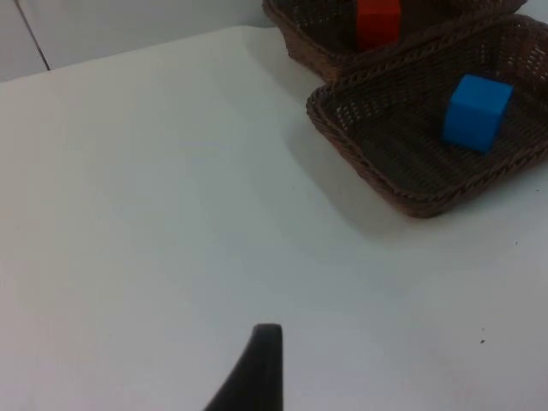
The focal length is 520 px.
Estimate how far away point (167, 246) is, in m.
0.510
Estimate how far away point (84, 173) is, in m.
0.584
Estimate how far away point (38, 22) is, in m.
0.667
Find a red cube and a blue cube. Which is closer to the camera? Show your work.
Red cube: pixel (378, 21), depth: about 62.3 cm
Blue cube: pixel (476, 112), depth: about 51.0 cm
Compare the depths: 51.0 < 62.3
Closer to the camera: blue cube
